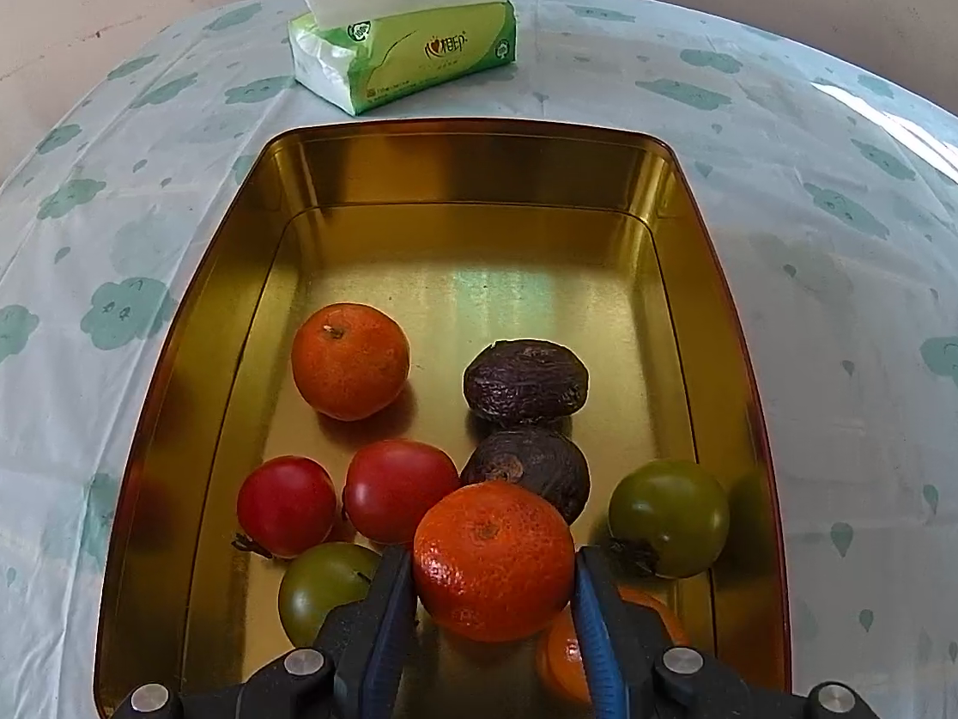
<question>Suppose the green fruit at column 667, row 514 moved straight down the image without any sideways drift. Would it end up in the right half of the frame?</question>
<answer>yes</answer>
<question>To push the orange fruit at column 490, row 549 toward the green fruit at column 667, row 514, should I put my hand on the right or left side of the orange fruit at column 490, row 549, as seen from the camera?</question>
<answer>left</answer>
